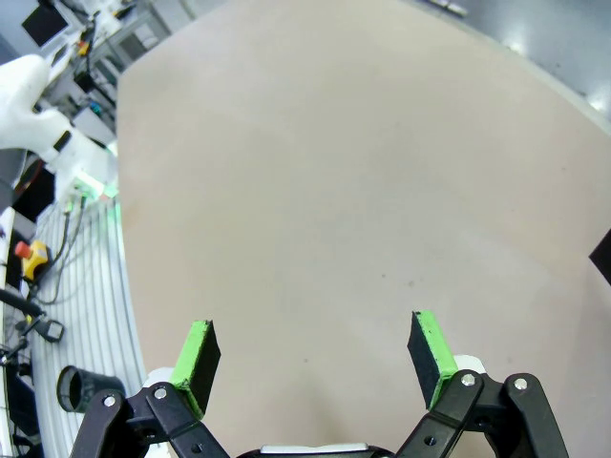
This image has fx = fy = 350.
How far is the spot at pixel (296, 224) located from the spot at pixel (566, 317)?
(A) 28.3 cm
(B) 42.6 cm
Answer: A
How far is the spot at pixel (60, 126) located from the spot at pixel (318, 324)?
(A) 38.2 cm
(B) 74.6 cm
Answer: B
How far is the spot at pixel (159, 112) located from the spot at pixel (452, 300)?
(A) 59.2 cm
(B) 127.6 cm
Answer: A
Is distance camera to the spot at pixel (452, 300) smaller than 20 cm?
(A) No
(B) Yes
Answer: A
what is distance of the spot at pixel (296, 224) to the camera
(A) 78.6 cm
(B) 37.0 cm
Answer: B
